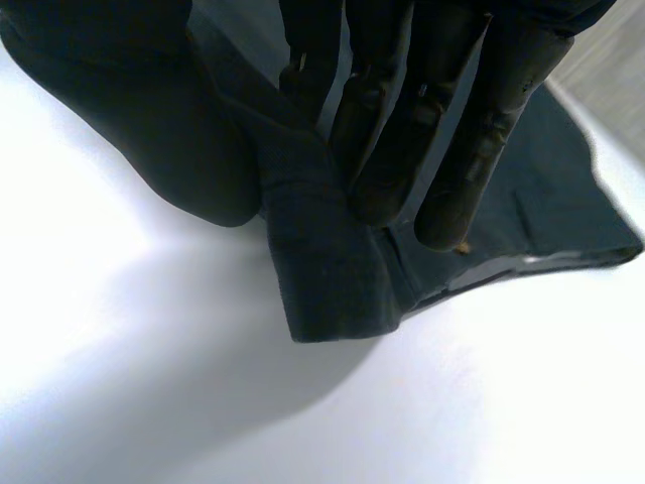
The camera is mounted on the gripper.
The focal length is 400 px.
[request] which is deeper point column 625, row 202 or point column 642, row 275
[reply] point column 625, row 202
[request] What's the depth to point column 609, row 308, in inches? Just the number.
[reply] 13.9
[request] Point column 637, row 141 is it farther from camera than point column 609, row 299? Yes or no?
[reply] yes
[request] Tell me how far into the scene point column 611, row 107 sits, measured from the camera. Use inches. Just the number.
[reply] 23.1
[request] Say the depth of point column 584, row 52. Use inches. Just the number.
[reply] 23.5
